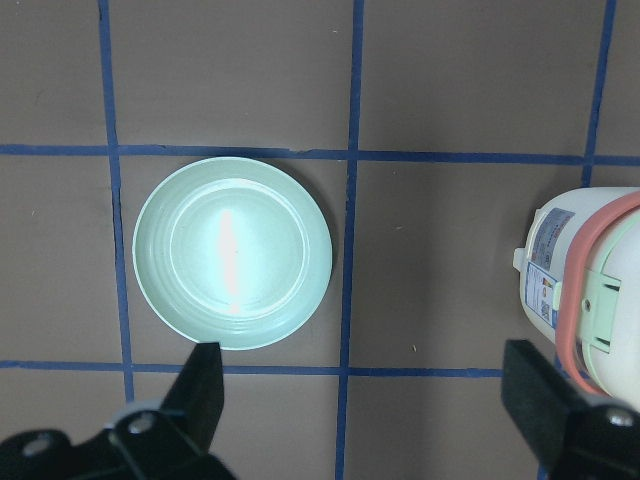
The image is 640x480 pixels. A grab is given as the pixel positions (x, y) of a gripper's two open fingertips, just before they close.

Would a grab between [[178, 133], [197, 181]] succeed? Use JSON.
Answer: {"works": false, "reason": "finger_hits_object"}

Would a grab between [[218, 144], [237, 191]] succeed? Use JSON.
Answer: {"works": true}

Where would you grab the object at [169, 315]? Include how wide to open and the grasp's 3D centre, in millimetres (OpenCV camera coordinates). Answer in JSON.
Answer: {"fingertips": [[158, 174], [191, 209]], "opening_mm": 49, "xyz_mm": [-153, -49, 476]}

